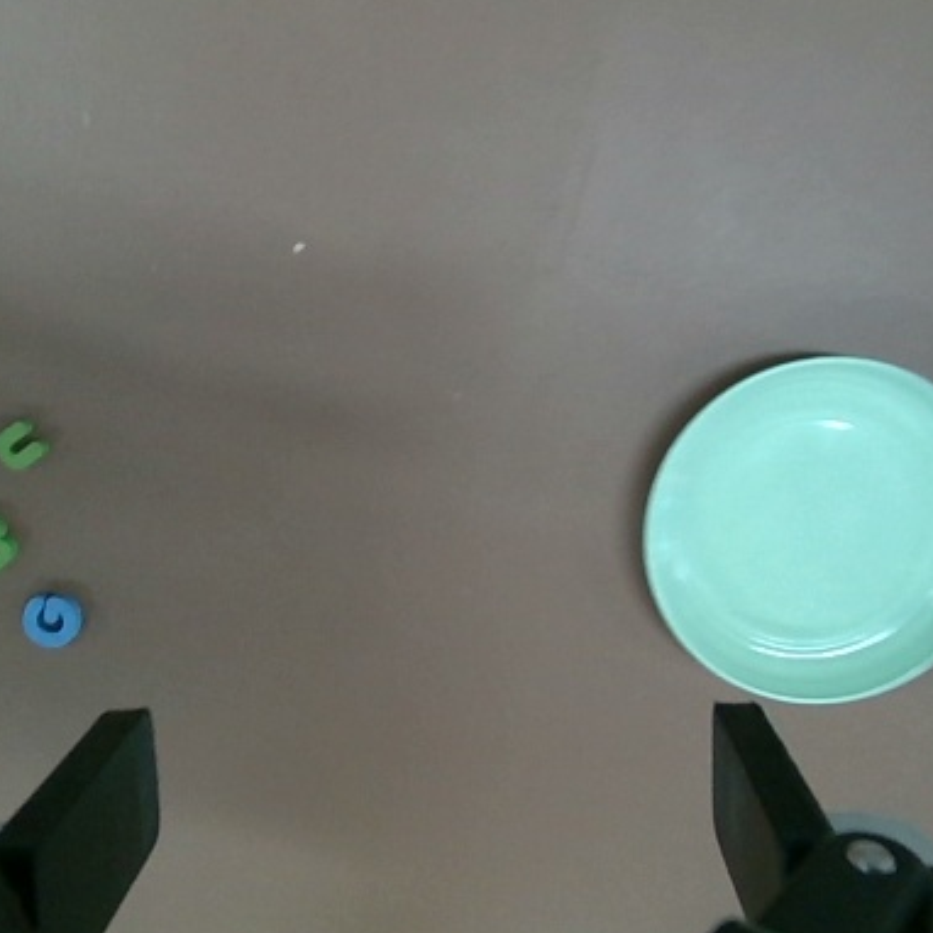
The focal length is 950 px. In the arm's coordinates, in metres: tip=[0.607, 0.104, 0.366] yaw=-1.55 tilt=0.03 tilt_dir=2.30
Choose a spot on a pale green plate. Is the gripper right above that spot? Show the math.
Pale green plate: at (829, 519)
Where the gripper would land: (486, 395)
Offset right in the image ≈ 0.194 m
Offset up in the image ≈ -0.073 m
Image right, in the arm's axes = (cos(yaw), sin(yaw)) = (cos(-1.55), sin(-1.55)) = (0.021, -1.000)
Image up, in the arm's axes = (-sin(yaw), cos(yaw)) = (1.000, 0.021)
Move = offset right × image right + offset up × image up = 0.194 × (0.021, -1.000) + (-0.073) × (1.000, 0.021) = (-0.069, -0.196) m
Goal = tip + move = (0.607, 0.104) + (-0.069, -0.196) = (0.538, -0.092) m
Length of the move = √((-0.069)² + (-0.196)²) = 0.208 m
Lined up (within 0.02 m)? 0.208 ≥ 0.02, so no
